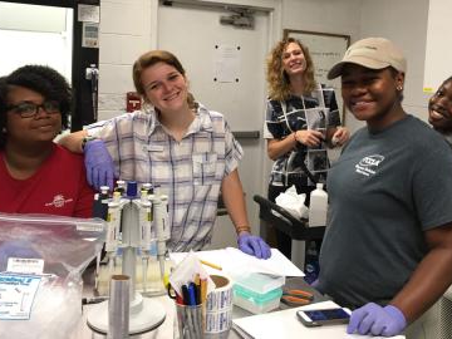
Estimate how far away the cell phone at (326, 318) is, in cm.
122.7
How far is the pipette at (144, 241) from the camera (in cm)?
121.9
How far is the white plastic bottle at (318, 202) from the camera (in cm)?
237.9
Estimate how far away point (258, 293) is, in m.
1.331
